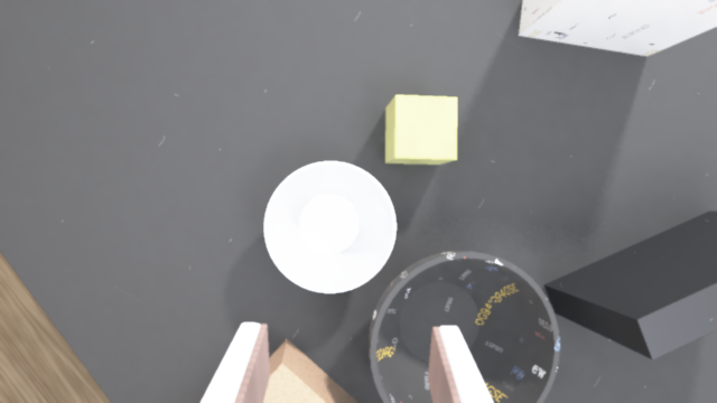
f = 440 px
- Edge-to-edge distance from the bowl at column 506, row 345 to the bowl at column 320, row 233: 0.6 in
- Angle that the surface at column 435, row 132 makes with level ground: 0 degrees
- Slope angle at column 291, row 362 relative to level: 90 degrees
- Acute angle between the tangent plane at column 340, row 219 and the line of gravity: 90 degrees
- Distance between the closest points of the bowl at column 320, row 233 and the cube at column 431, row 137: 1.0 in
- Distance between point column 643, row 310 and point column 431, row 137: 8.2 in
